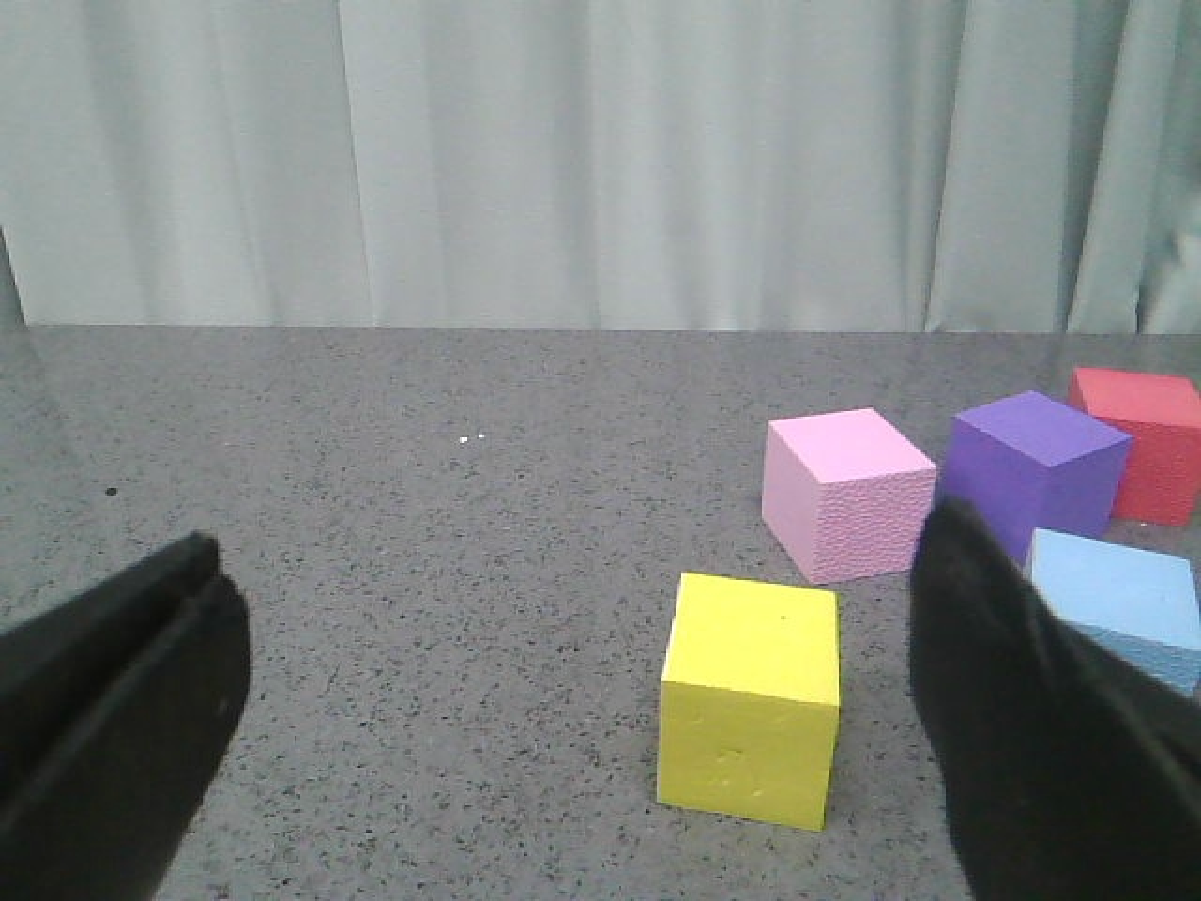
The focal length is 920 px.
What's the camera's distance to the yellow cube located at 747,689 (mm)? About 312 mm from the camera.
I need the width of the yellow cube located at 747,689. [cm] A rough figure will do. Probably around 6 cm.
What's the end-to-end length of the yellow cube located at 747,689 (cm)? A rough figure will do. It's about 8 cm long.
